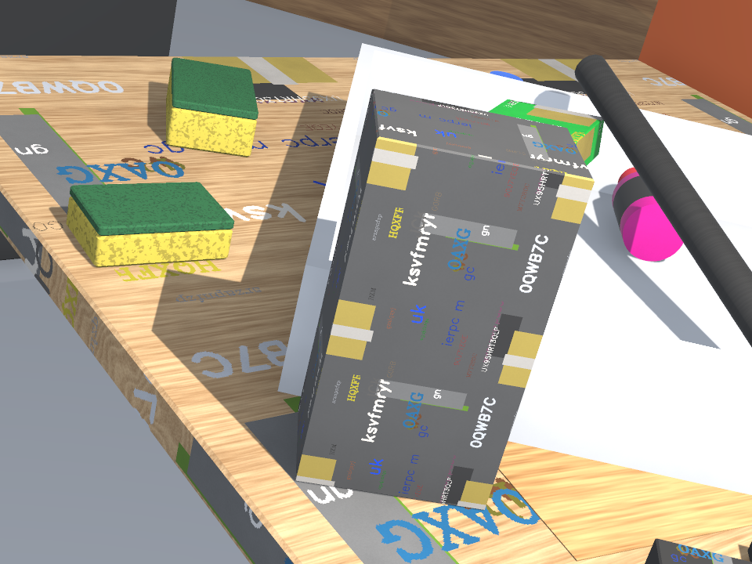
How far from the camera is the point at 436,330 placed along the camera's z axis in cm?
51.1

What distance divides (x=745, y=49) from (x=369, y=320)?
3.039ft

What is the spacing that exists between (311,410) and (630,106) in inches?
15.84

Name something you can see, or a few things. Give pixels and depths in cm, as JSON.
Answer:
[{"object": "sponge", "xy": [211, 108], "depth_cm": 84.7}]

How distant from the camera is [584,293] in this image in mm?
788

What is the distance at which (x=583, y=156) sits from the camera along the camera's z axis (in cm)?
82.3

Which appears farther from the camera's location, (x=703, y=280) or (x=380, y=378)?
(x=703, y=280)

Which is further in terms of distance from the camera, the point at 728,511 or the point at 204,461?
the point at 728,511

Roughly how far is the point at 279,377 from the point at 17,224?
0.706 feet

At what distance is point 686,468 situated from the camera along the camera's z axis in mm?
616

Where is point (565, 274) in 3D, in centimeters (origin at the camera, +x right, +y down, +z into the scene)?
(13.0, -0.5, 80.8)

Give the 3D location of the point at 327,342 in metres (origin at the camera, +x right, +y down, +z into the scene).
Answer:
(-0.021, 0.026, 0.515)

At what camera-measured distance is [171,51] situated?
3.54 m

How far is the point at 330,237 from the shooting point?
0.61m

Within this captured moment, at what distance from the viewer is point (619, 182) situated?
2.955ft

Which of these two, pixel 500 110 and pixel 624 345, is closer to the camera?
pixel 624 345

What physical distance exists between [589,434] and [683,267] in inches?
11.55

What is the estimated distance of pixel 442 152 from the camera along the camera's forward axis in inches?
18.59
